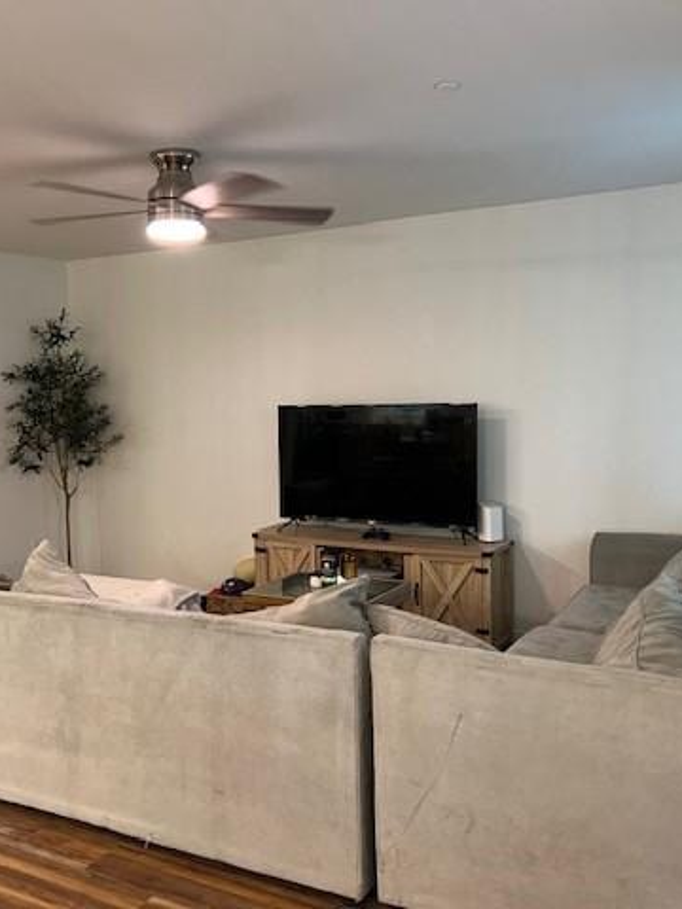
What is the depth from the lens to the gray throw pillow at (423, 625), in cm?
255.9
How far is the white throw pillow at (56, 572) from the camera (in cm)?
322.7
